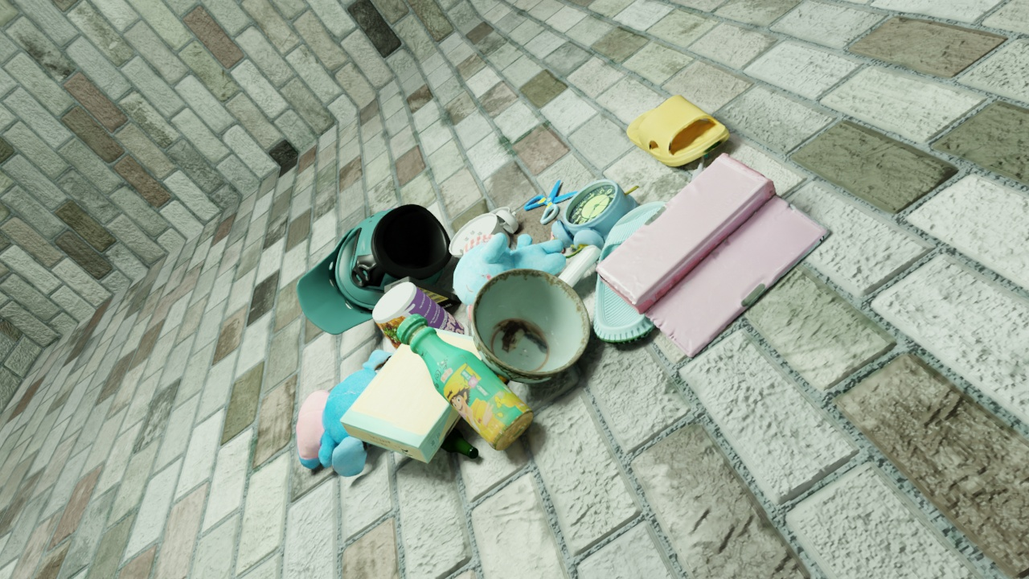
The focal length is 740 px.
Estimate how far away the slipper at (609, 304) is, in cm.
100.7
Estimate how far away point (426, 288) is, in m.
1.241
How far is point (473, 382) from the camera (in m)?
0.915
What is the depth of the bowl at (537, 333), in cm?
98.9
